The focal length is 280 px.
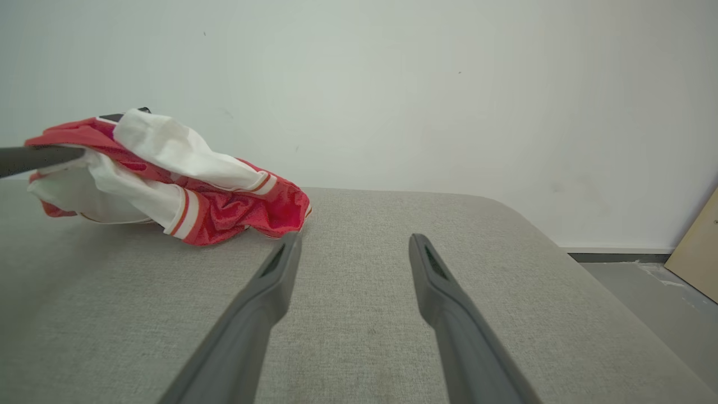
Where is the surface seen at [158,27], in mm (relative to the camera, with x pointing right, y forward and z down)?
(-420, 563, -365)

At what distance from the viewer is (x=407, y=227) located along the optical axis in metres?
0.369

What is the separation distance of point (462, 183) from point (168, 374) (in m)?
0.725

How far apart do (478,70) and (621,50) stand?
0.346m

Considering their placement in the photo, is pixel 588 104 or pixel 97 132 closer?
pixel 97 132

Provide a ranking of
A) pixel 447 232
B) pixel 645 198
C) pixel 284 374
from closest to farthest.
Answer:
pixel 284 374 → pixel 447 232 → pixel 645 198

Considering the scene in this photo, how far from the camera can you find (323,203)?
16.03 inches

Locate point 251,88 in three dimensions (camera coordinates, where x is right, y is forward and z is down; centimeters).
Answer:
(-24.2, 62.6, -25.4)

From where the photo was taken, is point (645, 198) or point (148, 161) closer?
point (148, 161)

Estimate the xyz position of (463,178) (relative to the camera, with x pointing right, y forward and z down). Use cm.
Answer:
(28.6, 74.5, -5.9)

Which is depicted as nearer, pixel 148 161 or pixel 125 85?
pixel 148 161

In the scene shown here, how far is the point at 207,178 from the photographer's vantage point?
238 millimetres

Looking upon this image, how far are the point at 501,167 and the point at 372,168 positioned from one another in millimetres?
346

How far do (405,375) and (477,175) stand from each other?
65.0 cm

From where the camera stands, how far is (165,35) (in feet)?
1.871

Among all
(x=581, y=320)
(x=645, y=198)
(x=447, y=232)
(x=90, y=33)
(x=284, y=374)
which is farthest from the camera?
(x=645, y=198)

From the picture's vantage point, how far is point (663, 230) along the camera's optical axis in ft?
2.778

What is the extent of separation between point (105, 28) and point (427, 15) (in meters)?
0.687

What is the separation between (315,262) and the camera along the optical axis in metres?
0.281

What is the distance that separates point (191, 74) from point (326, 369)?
0.674 meters

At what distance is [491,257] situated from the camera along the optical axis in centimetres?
33.2

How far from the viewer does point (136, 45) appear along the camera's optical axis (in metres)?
0.575

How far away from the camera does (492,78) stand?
63.4cm
